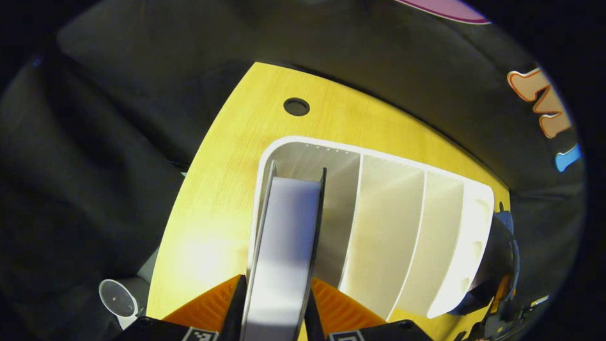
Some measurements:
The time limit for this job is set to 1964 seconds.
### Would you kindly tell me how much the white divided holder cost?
I can't tell its price from the photo.

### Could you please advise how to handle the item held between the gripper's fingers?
Grip it firmly and keep it upright.

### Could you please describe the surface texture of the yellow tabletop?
It has a fine, light wood-grain look.

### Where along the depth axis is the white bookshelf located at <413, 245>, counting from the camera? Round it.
19 cm.

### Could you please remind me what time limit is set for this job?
1964 seconds.

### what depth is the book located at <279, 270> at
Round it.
10 cm.

